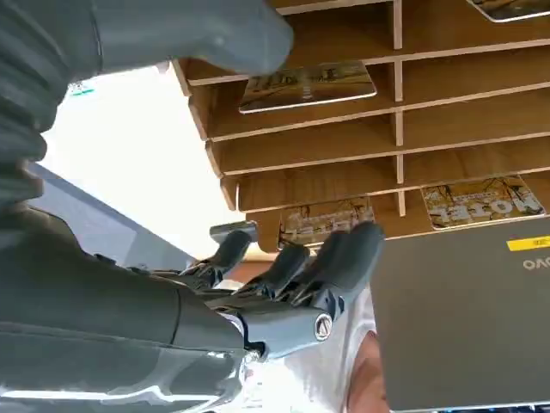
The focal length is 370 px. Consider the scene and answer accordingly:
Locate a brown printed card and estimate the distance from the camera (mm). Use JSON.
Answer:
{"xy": [308, 86], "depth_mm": 157}

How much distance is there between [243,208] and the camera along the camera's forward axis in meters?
0.235

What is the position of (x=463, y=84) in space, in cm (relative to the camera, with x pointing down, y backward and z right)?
(-6.0, -17.6, 9.3)

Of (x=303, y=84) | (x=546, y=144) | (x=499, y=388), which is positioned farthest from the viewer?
(x=499, y=388)

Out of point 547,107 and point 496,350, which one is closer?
point 547,107

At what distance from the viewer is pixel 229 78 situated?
180 mm

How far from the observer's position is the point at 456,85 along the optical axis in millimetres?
177

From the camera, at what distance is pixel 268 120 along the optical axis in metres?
0.197

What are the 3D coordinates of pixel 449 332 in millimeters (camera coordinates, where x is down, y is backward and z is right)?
(113, -322, 157)

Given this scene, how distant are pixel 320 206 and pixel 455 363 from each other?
202mm

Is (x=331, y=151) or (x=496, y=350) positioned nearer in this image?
(x=331, y=151)

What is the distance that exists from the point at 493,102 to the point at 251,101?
0.136 m

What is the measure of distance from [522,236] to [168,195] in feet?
1.289

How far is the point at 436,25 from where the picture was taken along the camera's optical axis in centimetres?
17.0

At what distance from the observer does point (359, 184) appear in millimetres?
220

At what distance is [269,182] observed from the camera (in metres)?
0.238

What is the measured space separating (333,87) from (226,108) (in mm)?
74

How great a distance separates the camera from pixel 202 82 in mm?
180
